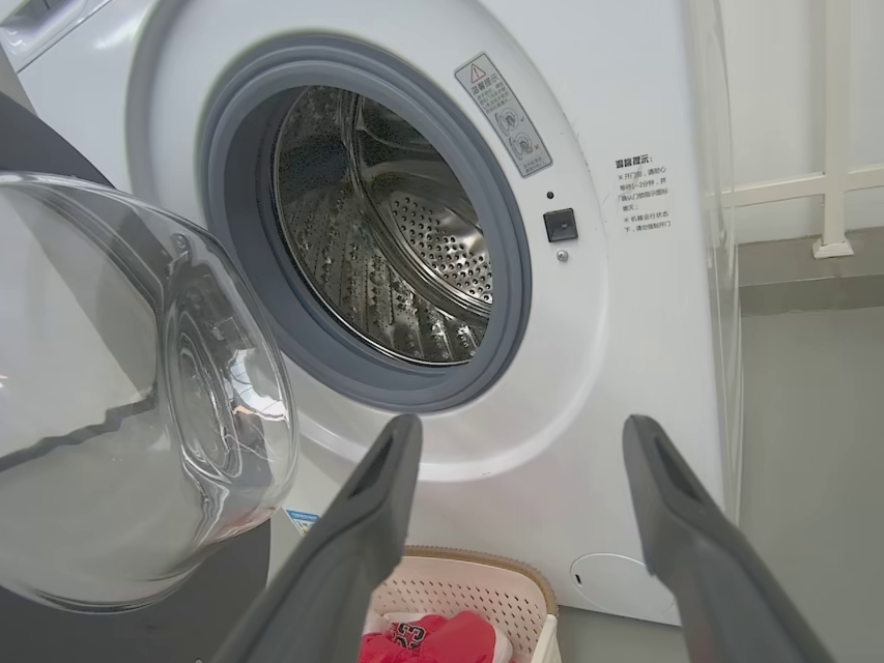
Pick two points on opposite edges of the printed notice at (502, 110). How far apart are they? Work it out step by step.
Real span ≈ 8.0 cm
Opposite edges: (470, 62), (541, 169)
Span in pixels = sqrt((541 - 470)^2 + (169 - 62)^2) = 128 px
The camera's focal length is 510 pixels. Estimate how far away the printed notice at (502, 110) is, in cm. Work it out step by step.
Distance from the camera = focal length * real span / span in pixels = 510 * 8.0 / 128 = 31.9 cm
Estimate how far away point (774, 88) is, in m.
0.919
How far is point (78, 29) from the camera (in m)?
0.380
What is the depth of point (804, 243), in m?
1.069
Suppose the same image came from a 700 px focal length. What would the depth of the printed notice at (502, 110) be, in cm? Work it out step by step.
Distance from the camera = focal length * real span / span in pixels = 700 * 8.0 / 128 = 43.8 cm
